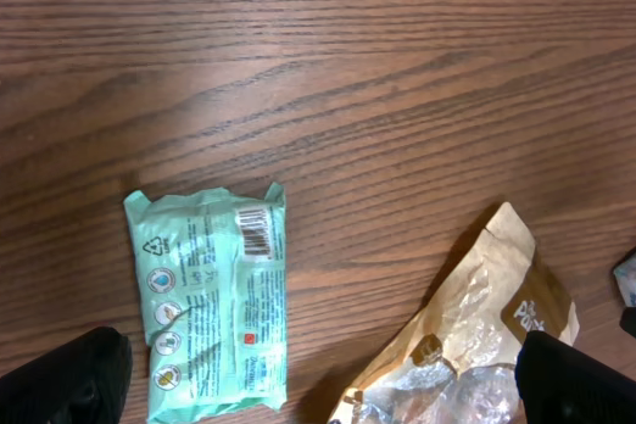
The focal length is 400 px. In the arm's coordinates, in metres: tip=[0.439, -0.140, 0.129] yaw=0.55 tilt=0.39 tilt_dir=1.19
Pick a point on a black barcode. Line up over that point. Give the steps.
Black barcode: at (252, 216)
Where the gripper would land: (242, 229)
Gap right in the image: about 0.007 m
Gap up in the image: about 0.005 m
Image right, in the arm's axes = (cos(yaw), sin(yaw)) = (cos(0.55), sin(0.55)) = (0.853, 0.523)
Image up, in the arm's axes = (-sin(yaw), cos(yaw)) = (-0.523, 0.853)
Move = gap right * image right + gap up * image up = 0.007 * (0.853, 0.523) + 0.005 * (-0.523, 0.853) = (0.003, 0.008) m
Goal = tip + move = (0.439, -0.140) + (0.003, 0.008) = (0.442, -0.132) m
Distance to move = sqrt(0.003^2 + 0.008^2) = 0.009 m
Lined up to begin with (within 0.02 m)? 0.009 < 0.02, so yes
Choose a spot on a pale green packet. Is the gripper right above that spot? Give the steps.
Pale green packet: at (208, 238)
Where the gripper would land: (242, 229)
Gap right in the image: about -0.017 m
Gap up in the image: about -0.004 m
Image right, in the arm's axes = (cos(yaw), sin(yaw)) = (cos(0.55), sin(0.55)) = (0.853, 0.523)
Image up, in the arm's axes = (-sin(yaw), cos(yaw)) = (-0.523, 0.853)
Move = gap right * image right + gap up * image up = -0.017 * (0.853, 0.523) + (-0.004) * (-0.523, 0.853) = (-0.012, -0.012) m
Goal = tip + move = (0.439, -0.140) + (-0.012, -0.012) = (0.427, -0.152) m
Distance to move = sqrt((-0.012)^2 + (-0.012)^2) = 0.017 m
Lined up (within 0.02 m)? 0.017 < 0.02, so yes
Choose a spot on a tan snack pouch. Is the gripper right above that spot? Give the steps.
Tan snack pouch: at (501, 299)
Where the gripper would land: (242, 229)
Gap right in the image: about 0.165 m
Gap up in the image: about -0.059 m
Image right, in the arm's axes = (cos(yaw), sin(yaw)) = (cos(0.55), sin(0.55)) = (0.853, 0.523)
Image up, in the arm's axes = (-sin(yaw), cos(yaw)) = (-0.523, 0.853)
Move = gap right * image right + gap up * image up = 0.165 * (0.853, 0.523) + (-0.059) * (-0.523, 0.853) = (0.172, 0.036) m
Goal = tip + move = (0.439, -0.140) + (0.172, 0.036) = (0.611, -0.104) m
Distance to move = sqrt(0.172^2 + 0.036^2) = 0.176 m
Lined up (within 0.02 m)? 0.176 >= 0.02, so no
